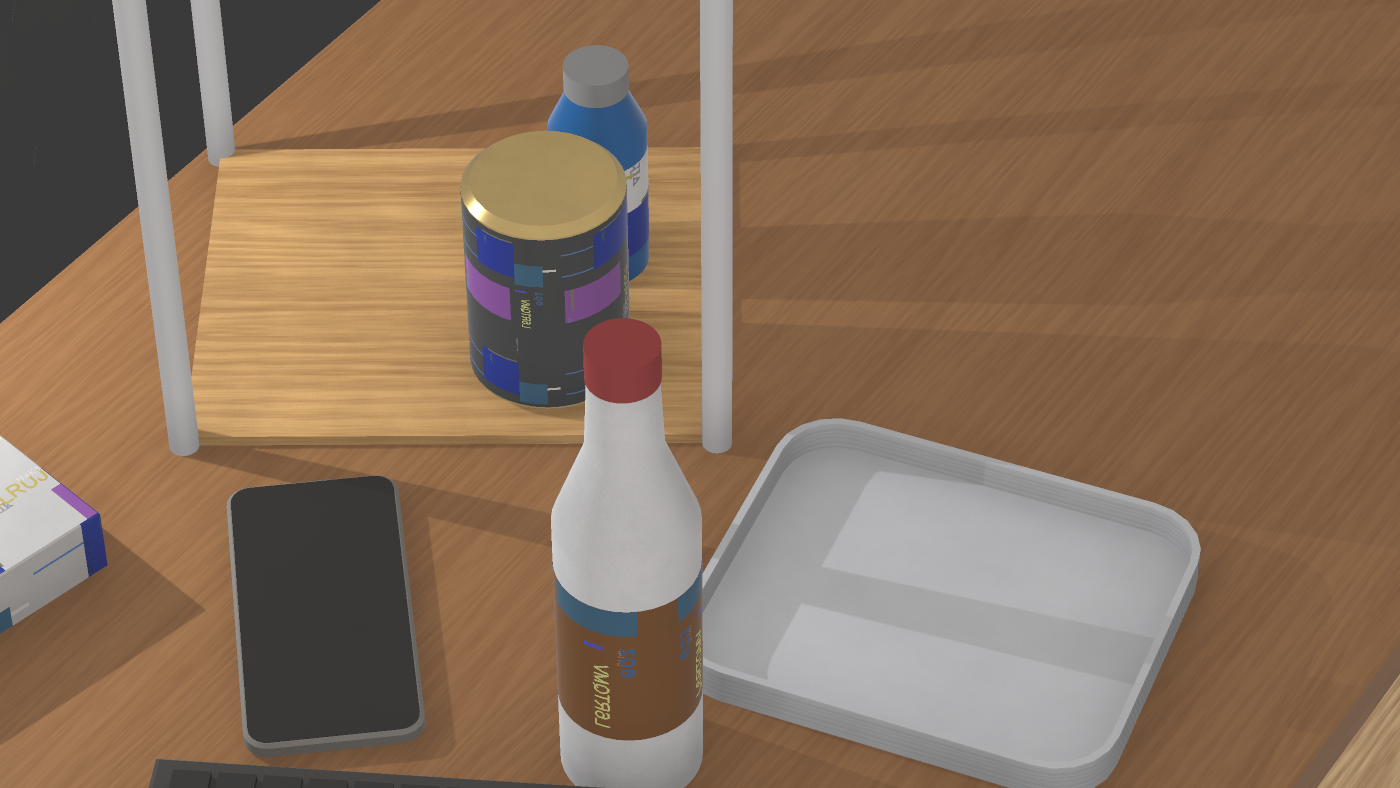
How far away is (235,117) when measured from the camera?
243.3 cm

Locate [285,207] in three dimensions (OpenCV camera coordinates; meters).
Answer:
(-0.200, -0.090, 1.961)

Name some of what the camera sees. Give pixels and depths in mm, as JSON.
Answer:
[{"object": "phone", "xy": [323, 617], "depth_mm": 1756}, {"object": "can", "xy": [542, 262], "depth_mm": 1790}]

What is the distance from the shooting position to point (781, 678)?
1.735m

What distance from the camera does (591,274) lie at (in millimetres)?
1804

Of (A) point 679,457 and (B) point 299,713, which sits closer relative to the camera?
(B) point 299,713

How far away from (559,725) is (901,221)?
0.379 meters

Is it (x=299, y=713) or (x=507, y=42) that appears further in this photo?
(x=507, y=42)

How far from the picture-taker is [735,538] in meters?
1.782

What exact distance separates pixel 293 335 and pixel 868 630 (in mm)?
323

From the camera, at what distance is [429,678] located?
1.740 meters

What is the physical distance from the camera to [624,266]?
182.7 cm

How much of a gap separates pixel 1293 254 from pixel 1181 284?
0.195ft

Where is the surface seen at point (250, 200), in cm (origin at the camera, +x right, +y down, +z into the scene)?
(-21.7, -9.4, 196.5)

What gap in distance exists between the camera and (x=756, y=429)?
72.96 inches

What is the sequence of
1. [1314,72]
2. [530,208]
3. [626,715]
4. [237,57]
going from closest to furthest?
[626,715] < [530,208] < [1314,72] < [237,57]

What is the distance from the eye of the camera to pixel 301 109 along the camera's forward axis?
2.025 m

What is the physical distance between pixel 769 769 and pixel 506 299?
0.255m
